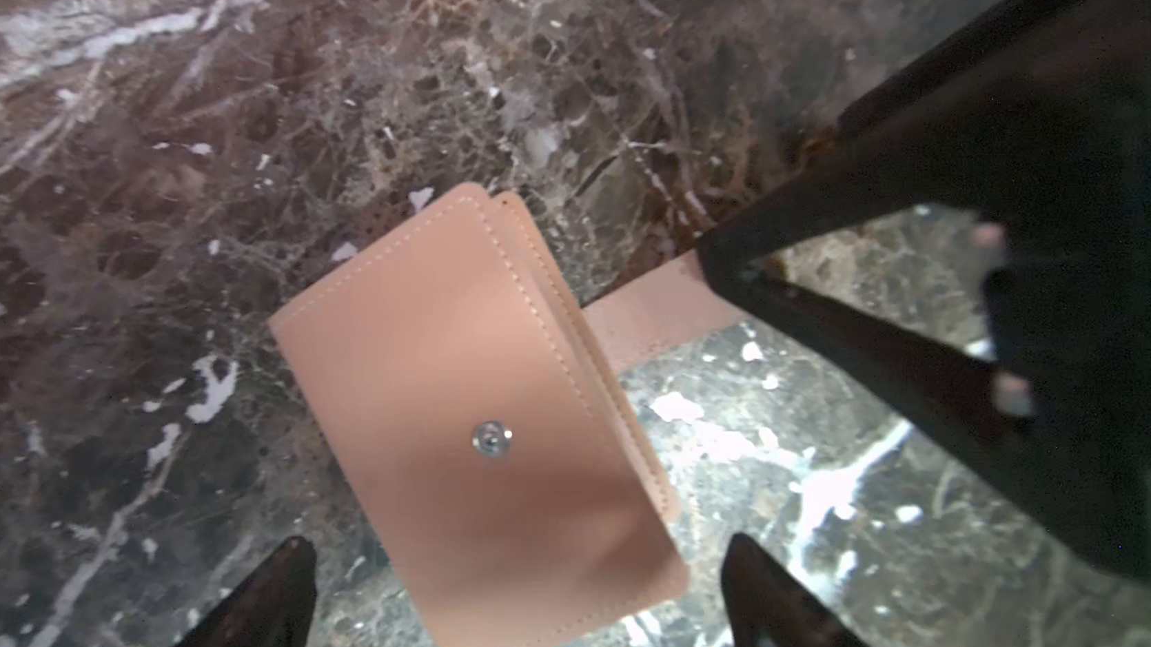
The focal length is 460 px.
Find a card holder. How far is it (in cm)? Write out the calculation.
Pixel: (437, 342)
Edge pixels: (382, 239), (587, 632)
Size in pixels = sqrt((587 - 382)^2 + (632 - 239)^2) = 443 px
Real size ≈ 10.2 cm
Depth = focal length * real size / size in pixels = 460 * 10.2 / 443 = 10.6 cm
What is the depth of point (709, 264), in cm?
11.7
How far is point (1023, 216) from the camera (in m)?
0.049
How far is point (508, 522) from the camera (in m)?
0.113
